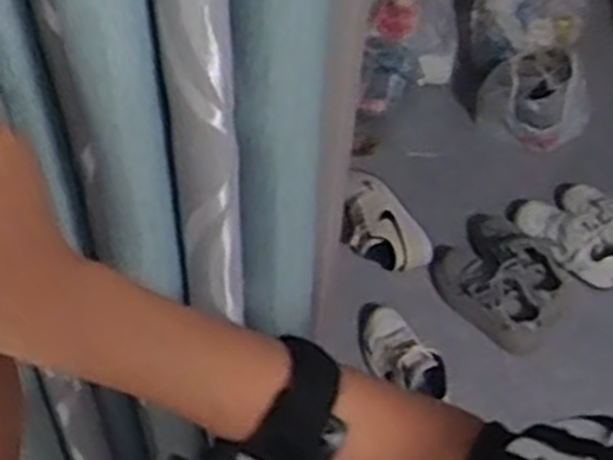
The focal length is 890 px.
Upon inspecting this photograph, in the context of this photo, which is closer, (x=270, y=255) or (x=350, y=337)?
(x=270, y=255)

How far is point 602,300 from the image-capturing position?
1.784 meters

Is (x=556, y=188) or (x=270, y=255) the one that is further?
(x=556, y=188)

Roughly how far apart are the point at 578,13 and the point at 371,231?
68.4cm

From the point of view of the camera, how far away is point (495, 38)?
6.583ft

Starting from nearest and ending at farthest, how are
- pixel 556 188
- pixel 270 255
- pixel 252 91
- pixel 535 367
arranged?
pixel 252 91 → pixel 270 255 → pixel 535 367 → pixel 556 188

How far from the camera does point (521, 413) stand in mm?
1647

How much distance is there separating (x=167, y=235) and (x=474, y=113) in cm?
167.4

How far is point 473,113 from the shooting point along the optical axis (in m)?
2.042

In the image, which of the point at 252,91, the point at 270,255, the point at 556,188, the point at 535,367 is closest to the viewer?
the point at 252,91

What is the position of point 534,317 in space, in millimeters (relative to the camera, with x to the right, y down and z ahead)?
(422, 163, 1668)

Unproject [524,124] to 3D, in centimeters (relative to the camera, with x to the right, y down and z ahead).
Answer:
(46.7, -22.5, 195.1)

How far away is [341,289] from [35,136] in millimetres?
1366

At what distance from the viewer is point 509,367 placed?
1.665m

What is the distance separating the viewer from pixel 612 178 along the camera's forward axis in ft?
6.626

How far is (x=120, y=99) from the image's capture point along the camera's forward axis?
0.362 meters

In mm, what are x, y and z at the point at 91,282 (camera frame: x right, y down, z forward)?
(-86, 21, 352)

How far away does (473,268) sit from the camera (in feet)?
5.877

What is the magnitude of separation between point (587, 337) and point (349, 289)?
458mm

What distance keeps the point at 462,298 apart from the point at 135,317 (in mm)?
1403

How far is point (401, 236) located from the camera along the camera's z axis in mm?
1779

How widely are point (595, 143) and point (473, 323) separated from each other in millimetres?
619

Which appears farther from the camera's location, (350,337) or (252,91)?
(350,337)
